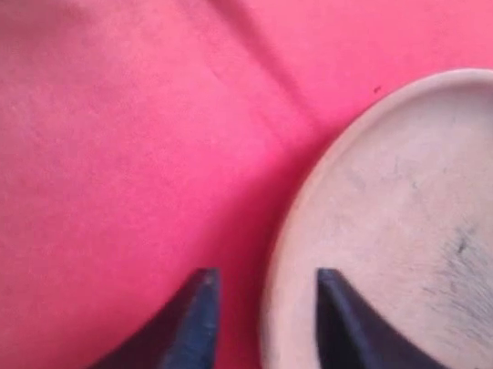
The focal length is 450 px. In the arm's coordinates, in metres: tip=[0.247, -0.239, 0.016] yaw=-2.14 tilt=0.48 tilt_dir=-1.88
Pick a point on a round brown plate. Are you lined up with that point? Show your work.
Round brown plate: pixel (414, 247)
Where the gripper would land: (236, 266)
Gap right in the image ≈ 0.060 m
Gap up in the image ≈ 0.001 m
Image right, in the arm's axes = (cos(yaw), sin(yaw)) = (cos(-2.14), sin(-2.14)) = (-0.539, -0.842)
Image up, in the arm's axes = (-sin(yaw), cos(yaw)) = (0.842, -0.539)
Move = gap right × image right + gap up × image up = 0.060 × (-0.539, -0.842) + 0.001 × (0.842, -0.539) = (-0.031, -0.051) m
New position = tip + move = (0.247, -0.239) + (-0.031, -0.051) = (0.216, -0.290) m
Distance to move = √((-0.031)² + (-0.051)²) = 0.060 m
Lined up (within 0.02 m)? 0.060 ≥ 0.02, so no
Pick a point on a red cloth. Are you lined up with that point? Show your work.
Red cloth: pixel (94, 146)
Where the gripper would land: (236, 266)
Gap right in the image ≈ -0.038 m
Gap up in the image ≈ 0.040 m
Image right, in the arm's axes = (cos(yaw), sin(yaw)) = (cos(-2.14), sin(-2.14)) = (-0.539, -0.842)
Image up, in the arm's axes = (-sin(yaw), cos(yaw)) = (0.842, -0.539)
Move = gap right × image right + gap up × image up = -0.038 × (-0.539, -0.842) + 0.040 × (0.842, -0.539) = (0.054, 0.010) m
New position = tip + move = (0.247, -0.239) + (0.054, 0.010) = (0.301, -0.229) m
Distance to move = √(0.054² + 0.010²) = 0.055 m
Lined up (within 0.02 m)? 0.055 ≥ 0.02, so no
